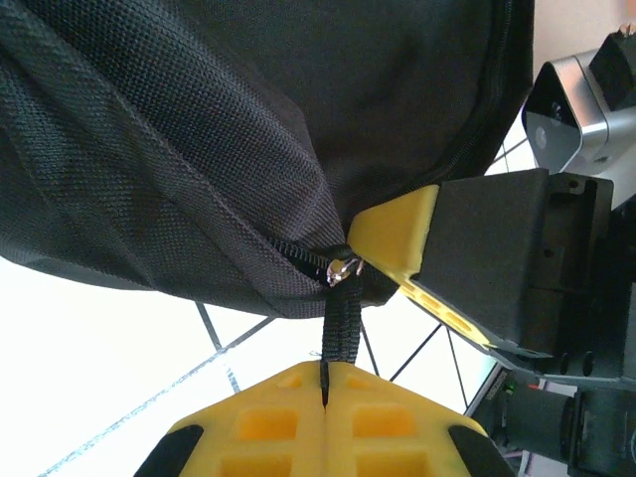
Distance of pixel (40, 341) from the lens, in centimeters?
14.8 centimeters
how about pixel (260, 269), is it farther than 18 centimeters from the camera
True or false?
false
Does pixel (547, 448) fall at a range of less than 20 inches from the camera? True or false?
true
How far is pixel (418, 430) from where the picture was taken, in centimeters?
6.5 centimeters
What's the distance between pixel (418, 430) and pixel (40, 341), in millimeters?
148 millimeters
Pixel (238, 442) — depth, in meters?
0.061 meters
